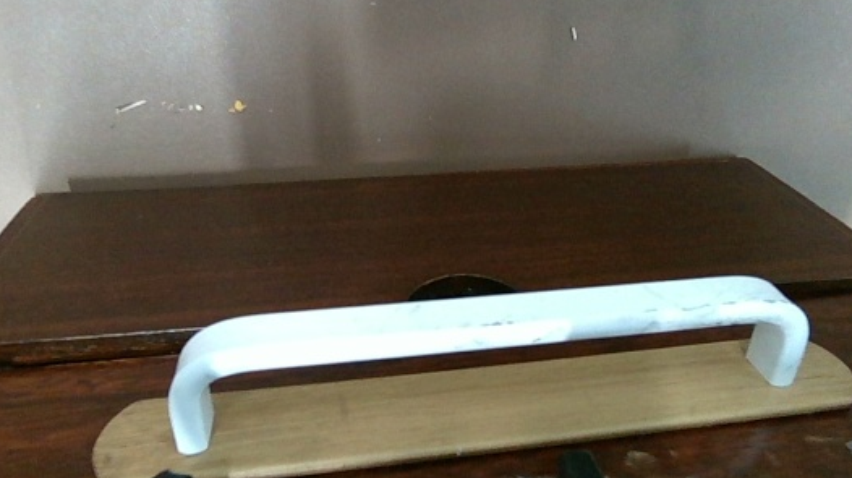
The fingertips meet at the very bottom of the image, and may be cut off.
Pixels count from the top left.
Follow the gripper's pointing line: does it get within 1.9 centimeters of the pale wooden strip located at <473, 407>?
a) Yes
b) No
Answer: b
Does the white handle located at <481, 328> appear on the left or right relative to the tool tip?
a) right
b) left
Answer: a
